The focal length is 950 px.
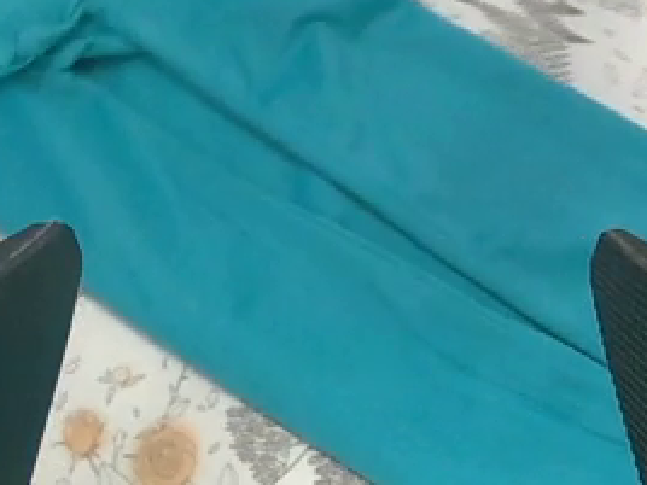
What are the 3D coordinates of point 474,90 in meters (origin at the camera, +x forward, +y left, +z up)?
(0.487, -0.079, 0.079)

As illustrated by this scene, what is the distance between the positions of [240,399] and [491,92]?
0.653ft

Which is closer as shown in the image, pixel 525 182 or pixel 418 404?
pixel 418 404

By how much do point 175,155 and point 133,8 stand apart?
0.088 metres

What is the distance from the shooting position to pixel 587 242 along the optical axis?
46.1cm

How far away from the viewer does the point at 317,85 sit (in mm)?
485

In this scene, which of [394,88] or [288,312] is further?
[394,88]

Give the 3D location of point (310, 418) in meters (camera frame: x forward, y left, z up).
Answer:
(0.434, 0.006, -0.077)

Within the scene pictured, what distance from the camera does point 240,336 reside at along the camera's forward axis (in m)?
0.444

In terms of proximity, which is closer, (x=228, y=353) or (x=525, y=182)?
(x=228, y=353)

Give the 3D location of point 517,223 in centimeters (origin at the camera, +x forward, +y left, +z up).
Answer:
(46.4, -9.5, 1.0)

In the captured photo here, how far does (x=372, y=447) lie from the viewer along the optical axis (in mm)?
430

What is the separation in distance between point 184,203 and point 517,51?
195 millimetres

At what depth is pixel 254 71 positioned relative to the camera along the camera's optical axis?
1.596 ft

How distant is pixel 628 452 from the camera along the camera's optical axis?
42.7 centimetres

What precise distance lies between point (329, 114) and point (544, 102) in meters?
0.112

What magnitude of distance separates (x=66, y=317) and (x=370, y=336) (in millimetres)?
304

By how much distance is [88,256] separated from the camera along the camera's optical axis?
1.497 feet

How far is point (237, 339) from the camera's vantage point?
1.456 feet

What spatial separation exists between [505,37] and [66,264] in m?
0.400

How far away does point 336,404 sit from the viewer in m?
0.435
